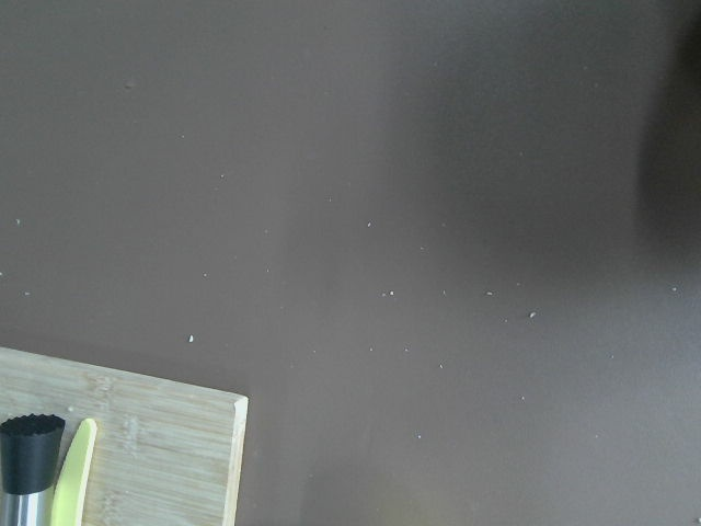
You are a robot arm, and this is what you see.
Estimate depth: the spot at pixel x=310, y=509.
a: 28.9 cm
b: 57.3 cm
a
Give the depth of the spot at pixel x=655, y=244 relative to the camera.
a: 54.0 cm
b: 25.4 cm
b
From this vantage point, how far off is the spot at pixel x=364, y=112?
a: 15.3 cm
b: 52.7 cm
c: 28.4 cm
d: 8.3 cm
c
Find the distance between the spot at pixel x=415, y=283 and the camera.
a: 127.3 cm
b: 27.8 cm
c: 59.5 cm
b
